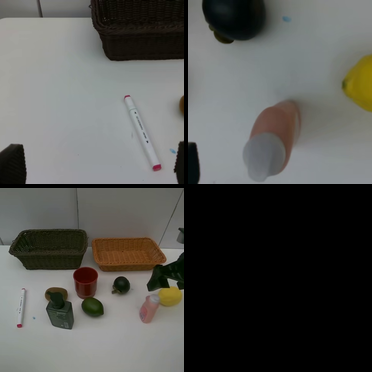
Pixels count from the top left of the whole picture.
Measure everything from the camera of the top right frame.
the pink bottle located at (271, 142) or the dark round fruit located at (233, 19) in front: The pink bottle.
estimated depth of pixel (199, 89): 28.1 cm.
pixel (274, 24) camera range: 27.1 cm.
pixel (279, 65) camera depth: 27.0 cm.
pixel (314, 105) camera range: 26.6 cm.
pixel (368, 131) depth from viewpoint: 26.0 cm.
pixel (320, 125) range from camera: 26.6 cm.
